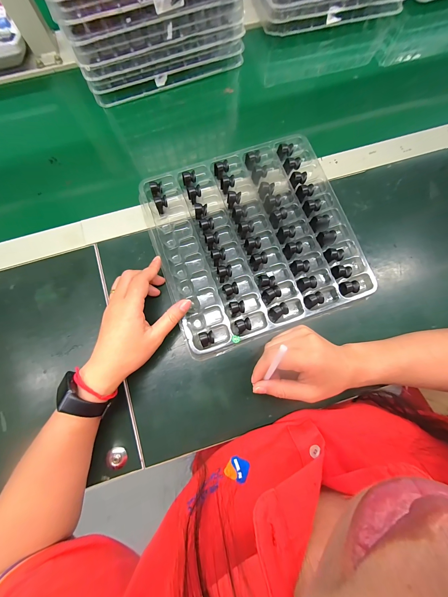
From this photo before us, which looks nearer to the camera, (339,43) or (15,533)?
(15,533)

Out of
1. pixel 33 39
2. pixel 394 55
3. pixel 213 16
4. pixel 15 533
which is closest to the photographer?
pixel 15 533

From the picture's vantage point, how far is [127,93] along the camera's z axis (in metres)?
0.39

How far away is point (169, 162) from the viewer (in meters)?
0.54

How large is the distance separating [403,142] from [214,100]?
1.154 feet

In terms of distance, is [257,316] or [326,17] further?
[326,17]

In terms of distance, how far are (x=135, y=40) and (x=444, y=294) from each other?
570mm

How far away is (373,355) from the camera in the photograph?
0.872 ft

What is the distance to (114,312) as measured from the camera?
25.2 centimetres

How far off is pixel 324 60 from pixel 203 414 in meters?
0.71

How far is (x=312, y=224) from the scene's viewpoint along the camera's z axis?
31.4 cm

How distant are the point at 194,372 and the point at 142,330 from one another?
0.300ft

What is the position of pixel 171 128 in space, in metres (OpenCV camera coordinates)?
(-0.111, -0.359, 0.489)

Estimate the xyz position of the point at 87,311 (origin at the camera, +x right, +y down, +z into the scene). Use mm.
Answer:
(-188, 18, 318)

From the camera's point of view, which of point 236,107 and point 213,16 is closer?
point 213,16

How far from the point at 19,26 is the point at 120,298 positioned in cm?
49.4

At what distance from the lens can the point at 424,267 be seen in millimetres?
327

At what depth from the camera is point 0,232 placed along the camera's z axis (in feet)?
2.65

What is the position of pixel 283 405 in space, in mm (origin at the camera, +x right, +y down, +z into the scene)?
(75, 136, 294)

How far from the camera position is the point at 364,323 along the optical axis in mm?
311

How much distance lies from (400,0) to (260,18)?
262 millimetres

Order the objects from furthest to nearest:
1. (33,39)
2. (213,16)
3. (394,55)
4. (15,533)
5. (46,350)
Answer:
(394,55)
(33,39)
(213,16)
(46,350)
(15,533)

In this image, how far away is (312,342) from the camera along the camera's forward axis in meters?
0.24
